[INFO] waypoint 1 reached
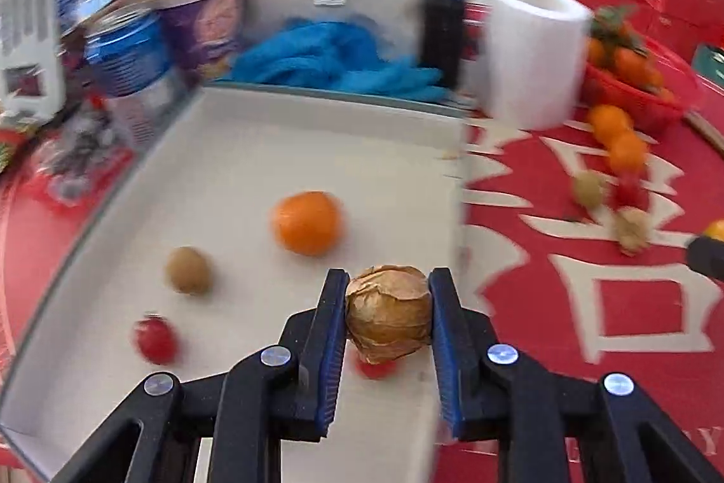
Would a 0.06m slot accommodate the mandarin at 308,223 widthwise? Yep.
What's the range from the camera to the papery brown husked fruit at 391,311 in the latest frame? About 0.101m from the camera.
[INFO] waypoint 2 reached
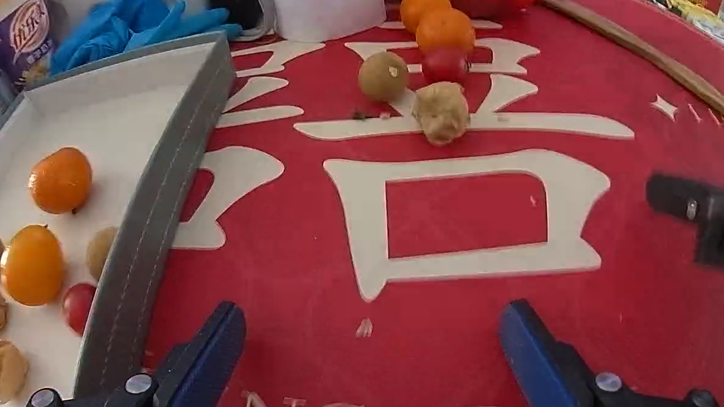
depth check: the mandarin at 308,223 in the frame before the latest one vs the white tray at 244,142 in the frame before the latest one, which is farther My answer is the white tray.
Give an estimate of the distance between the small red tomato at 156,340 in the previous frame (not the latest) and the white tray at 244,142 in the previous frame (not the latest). roughly 0.165m
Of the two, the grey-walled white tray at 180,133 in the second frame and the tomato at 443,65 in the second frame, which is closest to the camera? The closer one is the grey-walled white tray.
